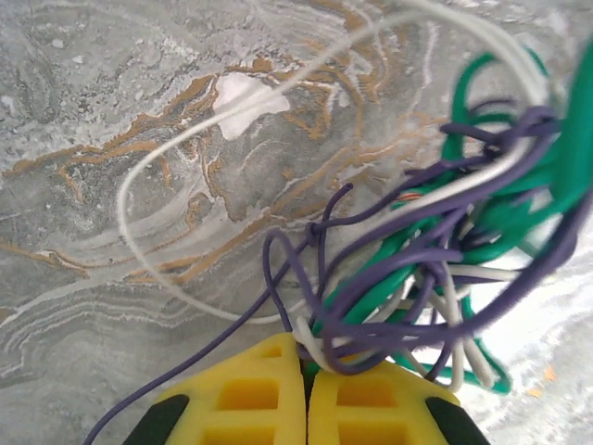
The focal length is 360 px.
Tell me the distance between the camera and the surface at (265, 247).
Around 10.6 cm.
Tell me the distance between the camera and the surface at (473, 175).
Around 6.1 cm.
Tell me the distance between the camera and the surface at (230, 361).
Around 7.7 cm.
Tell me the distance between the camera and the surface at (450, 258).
Around 6.4 cm.
